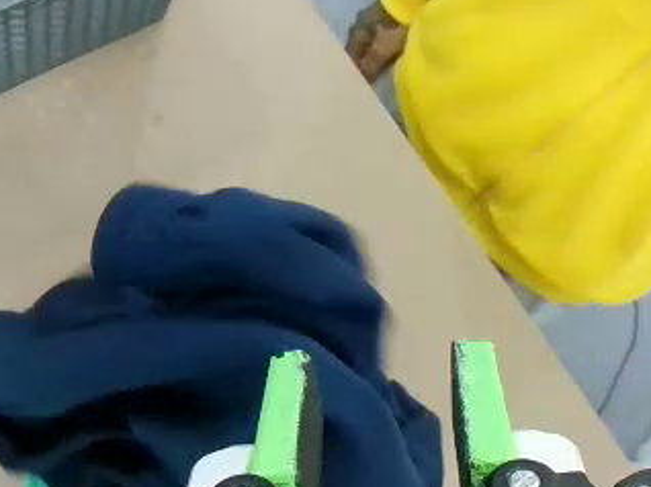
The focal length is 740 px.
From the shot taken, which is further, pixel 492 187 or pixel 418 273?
pixel 492 187

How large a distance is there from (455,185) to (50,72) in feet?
1.382

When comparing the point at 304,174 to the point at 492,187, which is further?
the point at 492,187

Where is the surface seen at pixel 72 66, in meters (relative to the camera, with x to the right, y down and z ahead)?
(-0.216, -0.145, 0.594)

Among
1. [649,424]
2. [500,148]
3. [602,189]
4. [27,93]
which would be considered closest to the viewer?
[27,93]

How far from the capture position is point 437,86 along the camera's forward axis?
0.731 meters

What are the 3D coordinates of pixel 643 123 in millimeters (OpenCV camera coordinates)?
(260, -98, 568)

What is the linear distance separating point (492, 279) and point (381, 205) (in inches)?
4.69

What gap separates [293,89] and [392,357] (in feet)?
0.813

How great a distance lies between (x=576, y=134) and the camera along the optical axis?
620 mm

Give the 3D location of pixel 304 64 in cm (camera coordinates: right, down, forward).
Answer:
(-2.1, -16.1, 66.2)

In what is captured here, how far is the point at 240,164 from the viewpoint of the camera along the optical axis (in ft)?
2.016

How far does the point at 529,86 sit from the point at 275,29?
237 millimetres

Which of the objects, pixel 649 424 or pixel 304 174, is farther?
pixel 649 424

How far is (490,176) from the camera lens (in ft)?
2.370

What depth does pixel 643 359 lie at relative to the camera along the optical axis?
1.754 metres

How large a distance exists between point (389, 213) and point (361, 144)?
0.068 meters

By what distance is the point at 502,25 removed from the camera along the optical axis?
635mm

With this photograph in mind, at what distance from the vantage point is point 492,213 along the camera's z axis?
749 mm

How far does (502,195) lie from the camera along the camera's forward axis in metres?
0.719

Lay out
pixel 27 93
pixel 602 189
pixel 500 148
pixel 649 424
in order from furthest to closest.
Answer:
pixel 649 424, pixel 500 148, pixel 602 189, pixel 27 93

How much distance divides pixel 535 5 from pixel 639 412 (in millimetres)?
1396

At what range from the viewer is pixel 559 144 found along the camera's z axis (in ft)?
2.101
